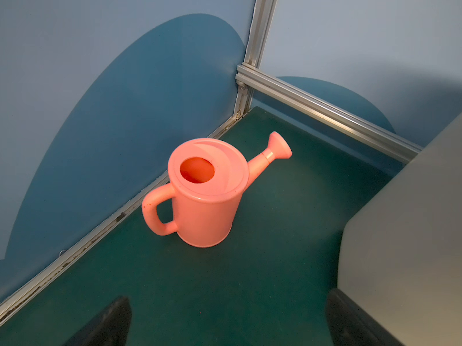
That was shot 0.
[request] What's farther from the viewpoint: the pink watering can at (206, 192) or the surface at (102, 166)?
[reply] the surface at (102, 166)
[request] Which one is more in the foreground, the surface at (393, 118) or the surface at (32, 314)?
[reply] the surface at (32, 314)
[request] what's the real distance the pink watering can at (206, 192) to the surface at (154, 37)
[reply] 197 mm
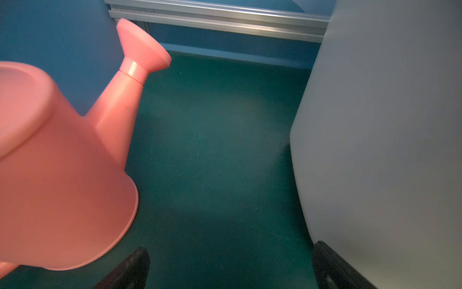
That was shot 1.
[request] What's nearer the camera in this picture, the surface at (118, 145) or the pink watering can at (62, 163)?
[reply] the pink watering can at (62, 163)
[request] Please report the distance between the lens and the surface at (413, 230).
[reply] 69 mm
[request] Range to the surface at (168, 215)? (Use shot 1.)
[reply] 164 mm
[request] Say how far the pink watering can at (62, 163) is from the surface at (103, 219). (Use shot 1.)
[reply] 52 mm
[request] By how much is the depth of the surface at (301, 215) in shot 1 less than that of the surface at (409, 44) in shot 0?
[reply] 183 mm
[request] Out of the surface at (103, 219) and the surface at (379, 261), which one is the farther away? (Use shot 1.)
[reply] the surface at (103, 219)
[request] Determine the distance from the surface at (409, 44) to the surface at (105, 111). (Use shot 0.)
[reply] 480 mm
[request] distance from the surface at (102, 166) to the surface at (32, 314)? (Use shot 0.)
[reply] 174 mm
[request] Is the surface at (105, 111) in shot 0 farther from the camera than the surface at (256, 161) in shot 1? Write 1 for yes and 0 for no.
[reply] 1
